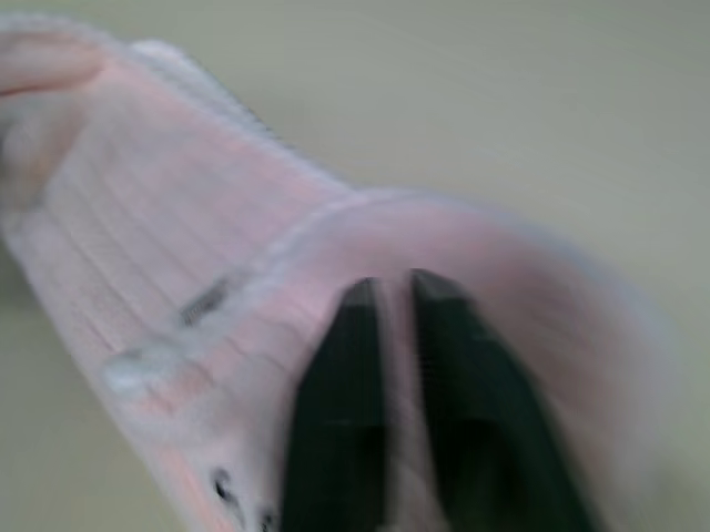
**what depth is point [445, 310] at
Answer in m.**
0.075m.

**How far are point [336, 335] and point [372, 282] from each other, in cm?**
1.8cm

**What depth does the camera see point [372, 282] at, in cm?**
Around 8.9cm.

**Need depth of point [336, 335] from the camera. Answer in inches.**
Estimated at 2.9in.

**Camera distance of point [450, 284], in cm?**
8.7cm, roughly.

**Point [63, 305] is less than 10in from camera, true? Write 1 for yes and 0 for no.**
1

